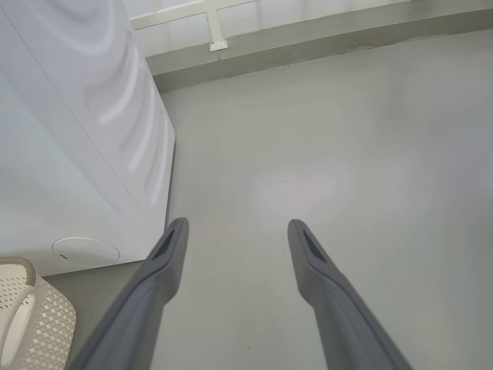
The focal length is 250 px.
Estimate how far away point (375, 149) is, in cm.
45.7
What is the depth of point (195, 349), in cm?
31.5
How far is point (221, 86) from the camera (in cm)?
68.2
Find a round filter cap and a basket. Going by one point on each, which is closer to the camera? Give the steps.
Round filter cap: at (86, 252), depth ≈ 35.2 cm
Basket: at (50, 322), depth ≈ 30.2 cm
Compare the depths: 30.2 < 35.2
Closer: basket
